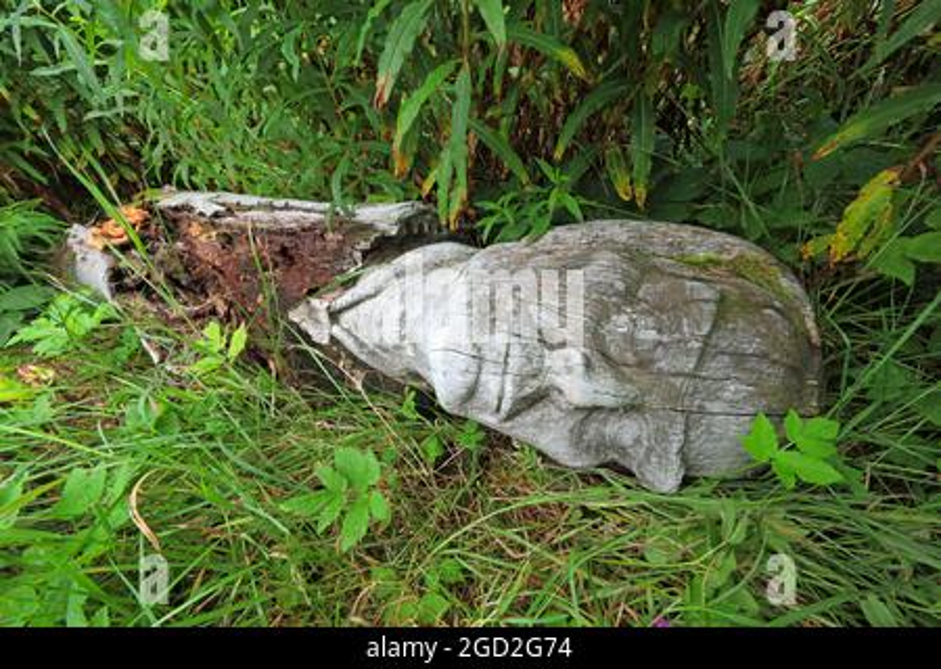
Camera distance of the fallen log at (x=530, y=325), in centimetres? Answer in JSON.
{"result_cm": 86}
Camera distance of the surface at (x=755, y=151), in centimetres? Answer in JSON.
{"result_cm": 102}
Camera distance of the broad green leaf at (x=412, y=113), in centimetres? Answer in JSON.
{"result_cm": 81}
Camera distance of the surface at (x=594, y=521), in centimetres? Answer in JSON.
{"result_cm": 87}
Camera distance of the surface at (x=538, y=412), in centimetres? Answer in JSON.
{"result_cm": 88}
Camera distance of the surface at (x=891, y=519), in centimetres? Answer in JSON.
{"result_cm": 82}
